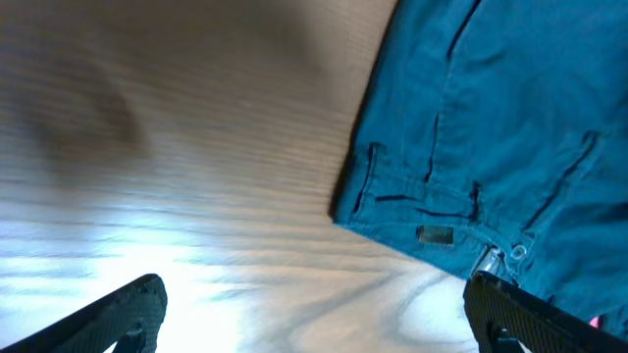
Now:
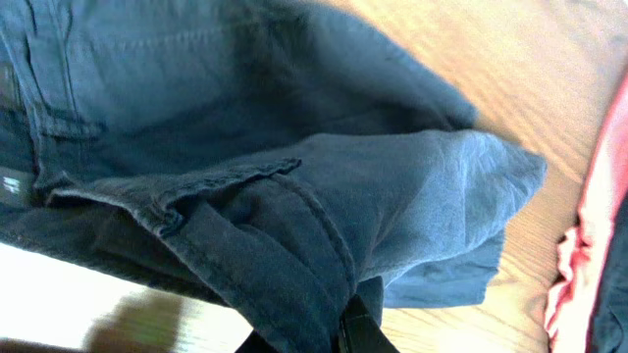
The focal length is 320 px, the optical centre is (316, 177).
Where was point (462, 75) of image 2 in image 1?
out of view
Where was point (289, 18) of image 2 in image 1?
out of view
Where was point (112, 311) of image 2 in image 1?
out of view
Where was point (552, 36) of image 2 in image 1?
out of view
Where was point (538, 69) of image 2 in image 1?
out of view
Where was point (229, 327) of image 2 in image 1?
out of view
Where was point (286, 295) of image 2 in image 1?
on the gripper
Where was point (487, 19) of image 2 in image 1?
out of view
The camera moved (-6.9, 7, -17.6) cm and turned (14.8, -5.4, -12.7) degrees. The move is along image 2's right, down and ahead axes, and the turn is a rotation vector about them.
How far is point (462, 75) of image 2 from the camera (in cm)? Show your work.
Match in image 1: out of view, so can't triangulate
Depth ≈ 39.5 cm
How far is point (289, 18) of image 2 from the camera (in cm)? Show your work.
Match in image 1: out of view, so can't triangulate
Depth ≈ 29.8 cm
